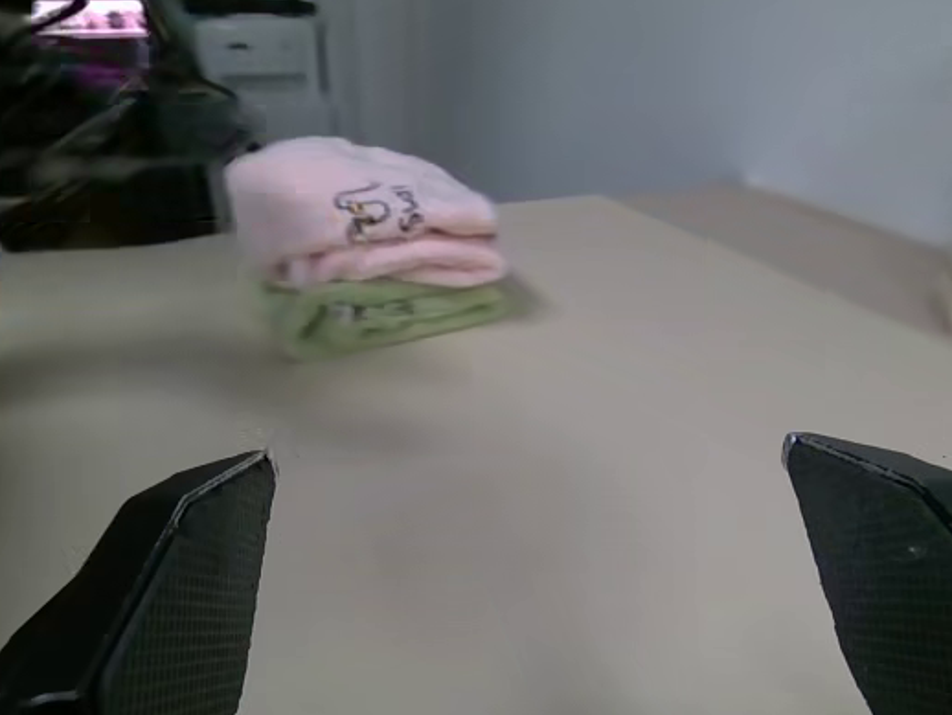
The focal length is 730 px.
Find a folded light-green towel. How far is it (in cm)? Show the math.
Location: (377, 313)
Opposite edges: (392, 279), (394, 344)
Size in the image = sqrt((394 - 392)^2 + (344 - 279)^2) = 65 px
Actual size: about 4.2 cm
Distance from the camera = focal length * actual size / size in the image = 730 * 4.2 / 65 = 47.2 cm
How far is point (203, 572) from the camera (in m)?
0.074
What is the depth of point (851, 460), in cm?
8.5
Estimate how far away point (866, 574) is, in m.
0.081
